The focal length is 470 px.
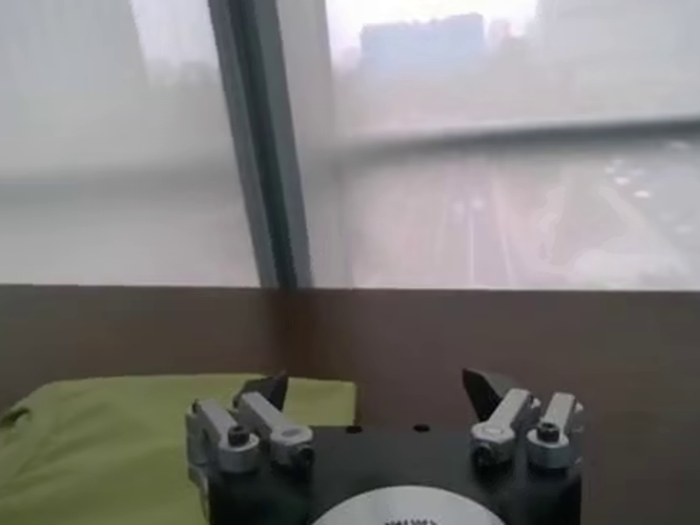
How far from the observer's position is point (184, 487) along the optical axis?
12.46 inches

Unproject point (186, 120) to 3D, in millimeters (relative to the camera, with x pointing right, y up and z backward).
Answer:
(-268, 231, -772)

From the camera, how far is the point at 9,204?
885mm

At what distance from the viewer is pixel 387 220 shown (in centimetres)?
77.3

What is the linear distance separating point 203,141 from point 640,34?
2.130ft

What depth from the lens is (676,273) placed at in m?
0.692

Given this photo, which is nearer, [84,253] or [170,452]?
[170,452]

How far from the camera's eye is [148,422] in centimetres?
37.0

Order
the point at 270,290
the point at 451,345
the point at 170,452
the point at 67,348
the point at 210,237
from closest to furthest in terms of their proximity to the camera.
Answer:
the point at 170,452
the point at 451,345
the point at 67,348
the point at 270,290
the point at 210,237

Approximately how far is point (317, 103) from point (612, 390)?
562 millimetres

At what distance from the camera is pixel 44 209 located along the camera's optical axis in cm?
87.5

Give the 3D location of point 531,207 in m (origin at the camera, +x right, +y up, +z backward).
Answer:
(0.275, 0.083, -0.710)

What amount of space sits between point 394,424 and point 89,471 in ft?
0.732

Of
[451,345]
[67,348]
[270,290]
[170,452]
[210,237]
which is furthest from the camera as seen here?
[210,237]

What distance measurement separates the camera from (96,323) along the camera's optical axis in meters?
0.594

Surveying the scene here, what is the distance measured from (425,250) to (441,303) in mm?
243

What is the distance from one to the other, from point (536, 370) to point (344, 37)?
531 millimetres

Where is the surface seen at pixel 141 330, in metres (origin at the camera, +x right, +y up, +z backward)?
(-0.248, -0.081, -0.559)

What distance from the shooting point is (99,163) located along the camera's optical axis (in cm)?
82.4

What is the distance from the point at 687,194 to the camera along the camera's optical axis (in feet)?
2.136

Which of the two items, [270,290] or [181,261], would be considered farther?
[181,261]

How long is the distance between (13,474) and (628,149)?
2.525 ft

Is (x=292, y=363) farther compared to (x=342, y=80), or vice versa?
(x=342, y=80)
